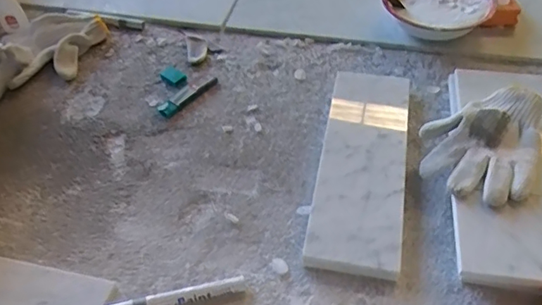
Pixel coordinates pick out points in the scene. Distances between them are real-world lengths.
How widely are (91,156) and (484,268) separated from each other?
0.483 metres

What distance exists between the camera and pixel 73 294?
0.521 m

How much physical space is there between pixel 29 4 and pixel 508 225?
798 millimetres

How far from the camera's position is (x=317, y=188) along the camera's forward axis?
588 millimetres

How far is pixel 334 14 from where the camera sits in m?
0.823

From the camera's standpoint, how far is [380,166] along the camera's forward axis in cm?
59.7

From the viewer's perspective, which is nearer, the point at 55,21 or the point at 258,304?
the point at 258,304

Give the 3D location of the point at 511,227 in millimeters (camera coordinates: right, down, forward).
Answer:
(245, 76, 513)

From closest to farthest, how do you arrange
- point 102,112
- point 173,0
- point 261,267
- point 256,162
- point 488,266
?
point 488,266 → point 261,267 → point 256,162 → point 102,112 → point 173,0

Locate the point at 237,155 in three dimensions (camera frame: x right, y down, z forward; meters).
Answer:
(-0.043, 0.004, 0.648)

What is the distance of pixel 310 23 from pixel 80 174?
0.421 m

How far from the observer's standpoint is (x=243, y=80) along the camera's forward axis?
73.4 centimetres

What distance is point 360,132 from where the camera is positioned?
0.635 m

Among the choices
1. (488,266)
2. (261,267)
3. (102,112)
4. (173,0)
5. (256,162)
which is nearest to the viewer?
(488,266)

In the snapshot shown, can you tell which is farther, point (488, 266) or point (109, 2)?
point (109, 2)

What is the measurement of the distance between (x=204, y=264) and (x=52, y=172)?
0.247 metres

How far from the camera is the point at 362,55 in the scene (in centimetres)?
75.3

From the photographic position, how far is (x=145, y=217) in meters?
0.595

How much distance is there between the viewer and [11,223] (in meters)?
0.598

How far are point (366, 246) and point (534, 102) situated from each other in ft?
0.884

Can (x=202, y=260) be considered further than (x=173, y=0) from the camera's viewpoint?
No

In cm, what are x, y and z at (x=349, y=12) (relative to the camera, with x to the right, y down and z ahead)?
(12.8, -22.9, 82.4)

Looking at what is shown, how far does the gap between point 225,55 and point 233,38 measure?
3.6 centimetres
